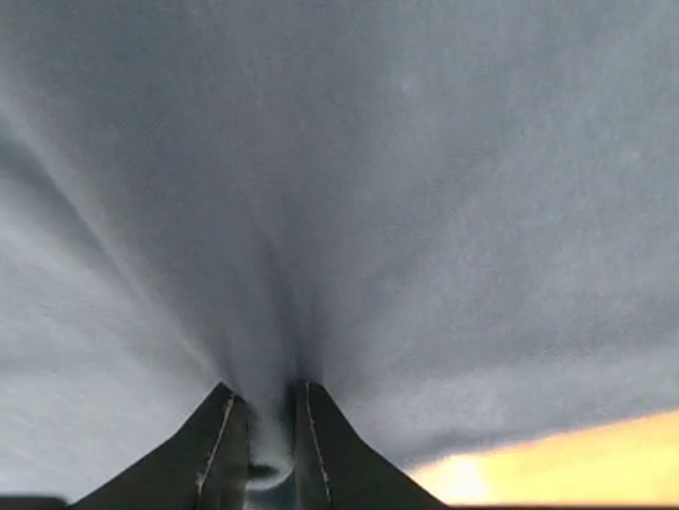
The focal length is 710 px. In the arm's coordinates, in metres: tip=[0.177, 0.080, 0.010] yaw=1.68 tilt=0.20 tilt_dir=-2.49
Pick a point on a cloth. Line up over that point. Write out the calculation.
Cloth: pixel (480, 157)
Where the gripper would land: (268, 394)
Offset right in the image ≈ 0.033 m
Offset up in the image ≈ 0.057 m
Image right, in the arm's axes = (cos(yaw), sin(yaw)) = (cos(1.68), sin(1.68)) = (-0.109, 0.994)
Image up, in the arm's axes = (-sin(yaw), cos(yaw)) = (-0.994, -0.109)
Move = offset right · image right + offset up · image up = 0.033 · (-0.109, 0.994) + 0.057 · (-0.994, -0.109) = (-0.060, 0.027) m
Goal = tip + move = (0.177, 0.080) + (-0.060, 0.027) = (0.117, 0.107) m
Length of the move = √((-0.060)² + 0.027²) = 0.066 m
Already lined up (within 0.02 m)? 0.066 ≥ 0.02, so no
